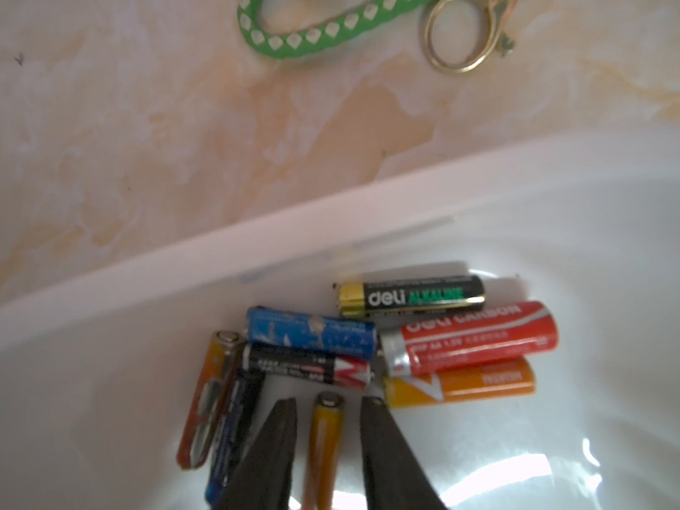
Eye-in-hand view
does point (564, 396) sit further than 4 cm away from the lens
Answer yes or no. Yes.
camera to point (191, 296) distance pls 10.4 cm.
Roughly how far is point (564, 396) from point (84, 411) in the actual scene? 17.3 cm.
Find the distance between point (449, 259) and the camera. 9.7 cm.
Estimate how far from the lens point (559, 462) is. 9.6 cm.
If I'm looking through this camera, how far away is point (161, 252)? 10.5 cm.
